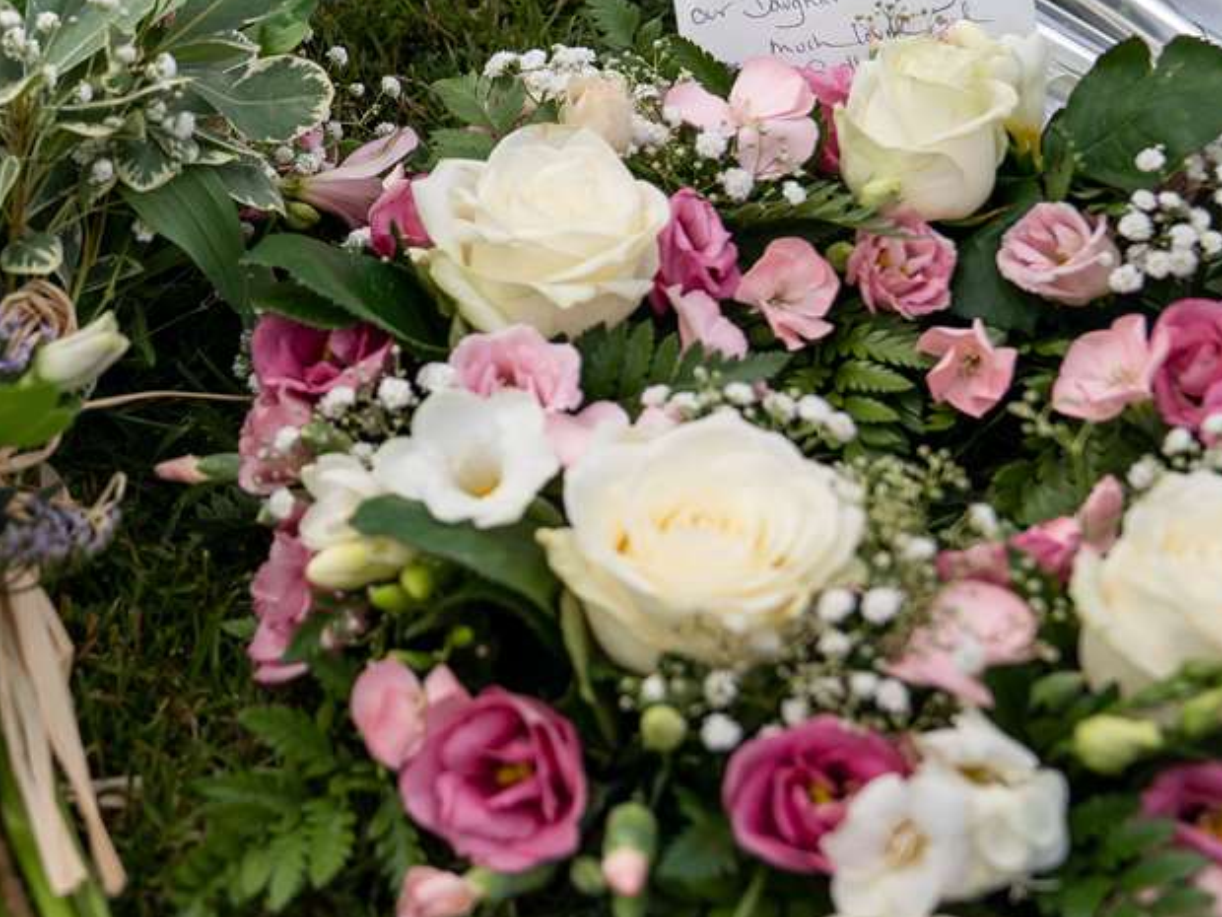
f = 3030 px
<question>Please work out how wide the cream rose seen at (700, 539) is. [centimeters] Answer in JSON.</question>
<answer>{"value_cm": 8.0}</answer>
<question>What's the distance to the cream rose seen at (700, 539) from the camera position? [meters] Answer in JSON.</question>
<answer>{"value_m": 0.759}</answer>
